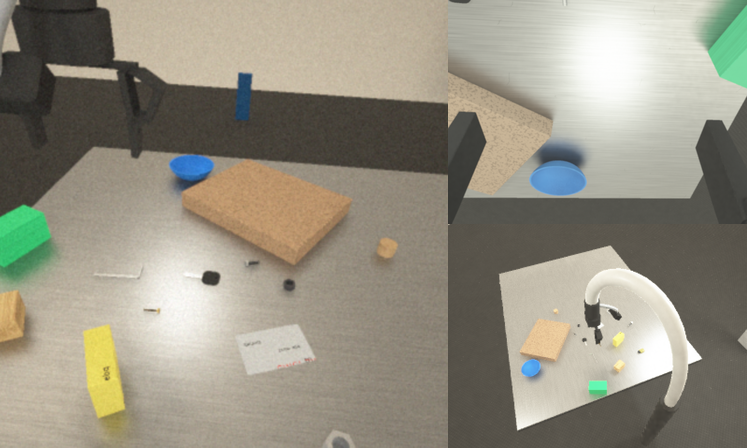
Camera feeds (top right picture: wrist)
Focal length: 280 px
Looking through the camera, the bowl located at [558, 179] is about 21 inches away.
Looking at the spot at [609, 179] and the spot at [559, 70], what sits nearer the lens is the spot at [559, 70].
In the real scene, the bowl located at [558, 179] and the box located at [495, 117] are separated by 8 inches, point to point.
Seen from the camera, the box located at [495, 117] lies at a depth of 15 inches.
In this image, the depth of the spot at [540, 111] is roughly 16 inches.
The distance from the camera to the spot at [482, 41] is 13 inches.
